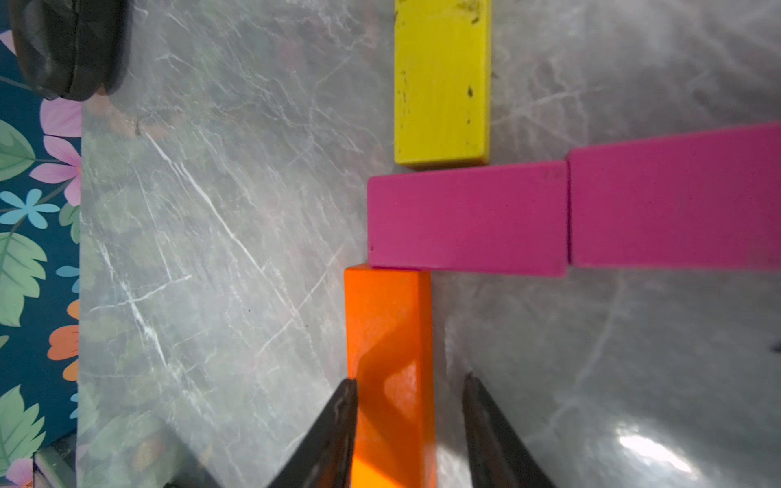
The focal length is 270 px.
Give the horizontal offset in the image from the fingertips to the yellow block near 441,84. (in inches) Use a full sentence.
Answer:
In the left-right direction, the yellow block near 441,84 is displaced from the claw by 0.4 inches to the right.
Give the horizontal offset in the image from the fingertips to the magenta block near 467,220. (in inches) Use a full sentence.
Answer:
In the left-right direction, the magenta block near 467,220 is displaced from the claw by 0.7 inches to the right.
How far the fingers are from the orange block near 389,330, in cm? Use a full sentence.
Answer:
Distance from the claw tips to the orange block near 389,330 is estimated at 2.9 centimetres.
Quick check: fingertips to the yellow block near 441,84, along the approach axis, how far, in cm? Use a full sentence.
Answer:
The along-axis distance from the fingertips to the yellow block near 441,84 works out to 2.1 centimetres.
